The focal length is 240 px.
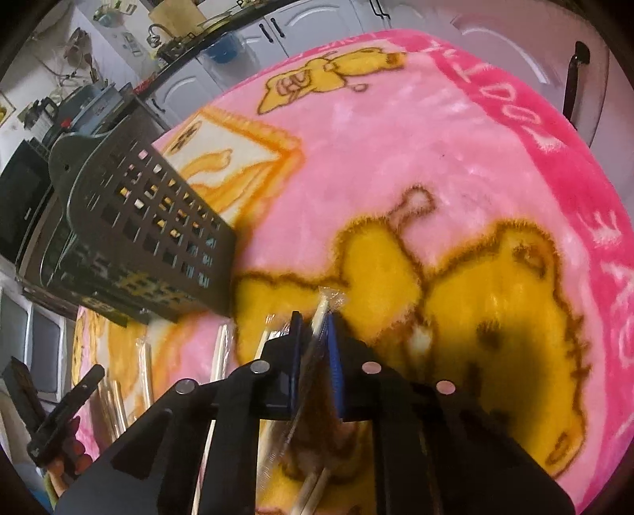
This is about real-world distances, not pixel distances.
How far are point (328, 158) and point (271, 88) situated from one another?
23.7 centimetres

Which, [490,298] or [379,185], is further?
[379,185]

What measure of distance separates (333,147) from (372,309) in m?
0.131

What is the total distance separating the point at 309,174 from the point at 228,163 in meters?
0.116

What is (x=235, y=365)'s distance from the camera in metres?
0.134

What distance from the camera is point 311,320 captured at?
0.127 meters

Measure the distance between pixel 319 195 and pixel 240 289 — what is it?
83mm

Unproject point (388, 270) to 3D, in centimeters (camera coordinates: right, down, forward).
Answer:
(3.8, 0.5, 12.2)

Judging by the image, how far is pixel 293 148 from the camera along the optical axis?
200 millimetres

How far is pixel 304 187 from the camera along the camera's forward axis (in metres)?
0.172

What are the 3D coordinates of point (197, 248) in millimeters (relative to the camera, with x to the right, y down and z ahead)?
(-73, -8, 139)

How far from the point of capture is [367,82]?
0.212m

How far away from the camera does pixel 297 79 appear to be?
0.897ft

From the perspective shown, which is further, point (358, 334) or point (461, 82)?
point (461, 82)

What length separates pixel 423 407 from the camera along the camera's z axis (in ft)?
0.206

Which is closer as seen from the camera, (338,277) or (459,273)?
(459,273)

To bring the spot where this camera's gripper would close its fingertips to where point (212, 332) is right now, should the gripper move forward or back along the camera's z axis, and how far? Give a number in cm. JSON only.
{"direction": "forward", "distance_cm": 2.1}

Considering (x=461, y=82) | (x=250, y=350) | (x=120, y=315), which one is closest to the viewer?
(x=250, y=350)

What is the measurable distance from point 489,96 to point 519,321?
0.668ft

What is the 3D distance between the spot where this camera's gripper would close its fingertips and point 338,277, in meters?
0.030

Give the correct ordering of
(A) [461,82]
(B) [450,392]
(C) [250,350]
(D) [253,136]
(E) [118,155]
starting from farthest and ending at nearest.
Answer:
(D) [253,136] > (A) [461,82] > (C) [250,350] > (E) [118,155] > (B) [450,392]

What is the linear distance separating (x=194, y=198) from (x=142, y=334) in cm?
14.8

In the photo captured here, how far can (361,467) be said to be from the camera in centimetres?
8.4

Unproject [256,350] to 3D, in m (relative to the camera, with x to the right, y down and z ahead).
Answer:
(-0.034, 0.053, 0.133)

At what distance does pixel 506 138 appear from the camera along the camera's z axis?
4.76 inches

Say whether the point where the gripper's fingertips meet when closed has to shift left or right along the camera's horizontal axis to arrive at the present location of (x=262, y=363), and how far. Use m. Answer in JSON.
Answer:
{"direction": "left", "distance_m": 0.020}

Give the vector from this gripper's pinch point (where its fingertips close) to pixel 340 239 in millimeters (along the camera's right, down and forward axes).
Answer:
(14, -49, 12)
